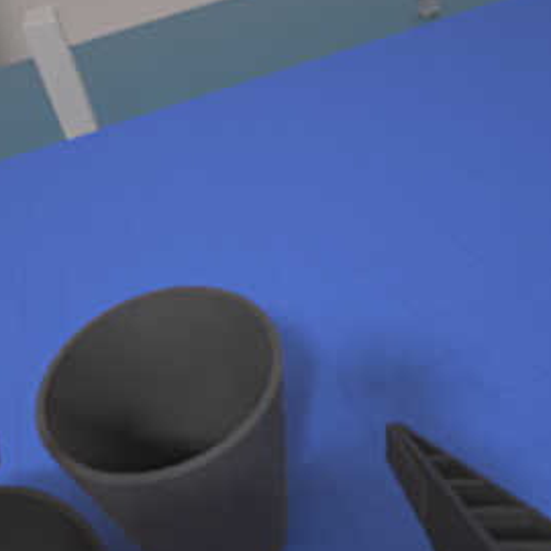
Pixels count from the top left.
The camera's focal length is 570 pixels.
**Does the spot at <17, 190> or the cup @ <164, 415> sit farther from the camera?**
The spot at <17, 190>

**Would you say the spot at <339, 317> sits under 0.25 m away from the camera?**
No

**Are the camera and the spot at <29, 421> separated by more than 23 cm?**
Yes

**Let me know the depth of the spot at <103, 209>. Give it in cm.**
Approx. 48.9 cm

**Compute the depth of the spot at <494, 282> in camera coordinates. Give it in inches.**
Approx. 13.4 in

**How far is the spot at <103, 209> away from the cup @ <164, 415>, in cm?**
Approx. 28.6 cm

